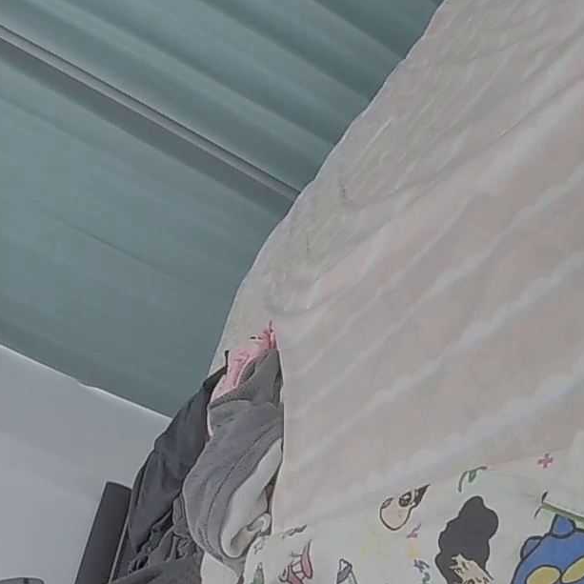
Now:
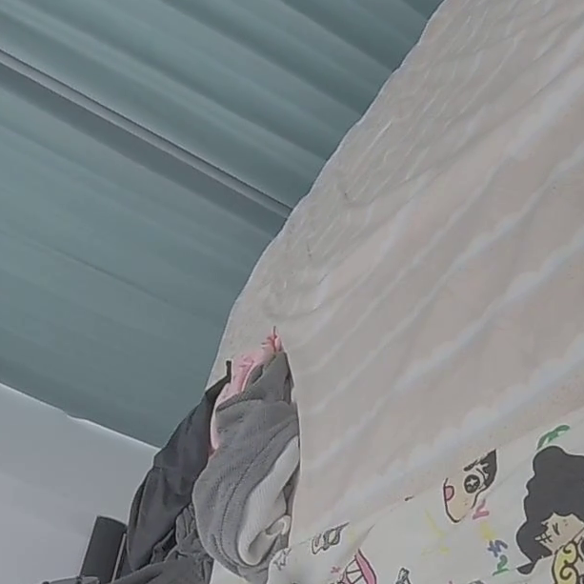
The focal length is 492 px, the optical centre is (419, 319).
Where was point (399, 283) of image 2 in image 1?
[377, 302]
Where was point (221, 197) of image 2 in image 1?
[230, 178]
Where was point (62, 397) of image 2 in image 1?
[74, 367]
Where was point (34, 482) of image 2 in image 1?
[46, 448]
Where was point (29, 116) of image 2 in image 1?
[40, 96]
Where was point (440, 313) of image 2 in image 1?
[406, 344]
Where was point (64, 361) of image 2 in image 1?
[76, 332]
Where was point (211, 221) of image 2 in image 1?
[220, 201]
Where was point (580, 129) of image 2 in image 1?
[547, 174]
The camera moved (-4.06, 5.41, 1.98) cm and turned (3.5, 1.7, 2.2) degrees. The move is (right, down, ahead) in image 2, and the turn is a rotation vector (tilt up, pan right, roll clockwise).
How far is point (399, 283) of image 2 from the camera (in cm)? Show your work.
In image 1: (377, 302)
Lens distortion: small
With the camera's turn undone = (377, 302) rotated by (-3.5, -1.7, -2.2) degrees = (362, 334)
Shift in y = 334 - 283 = 51 px
Pixels from centre = 334 - 319 = 15 px
Depth = (focal length · move down - pixels from centre · move ahead) / shift = (492 · 5.41 - 15 · 1.98) / 51 = (2661.72 - 29.7) / 51 = 2632.02 / 51 = 51.6 cm
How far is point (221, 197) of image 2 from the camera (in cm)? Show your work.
In image 1: (230, 178)
Lens distortion: too large to triangulate
Depth ≈ 157.8 cm
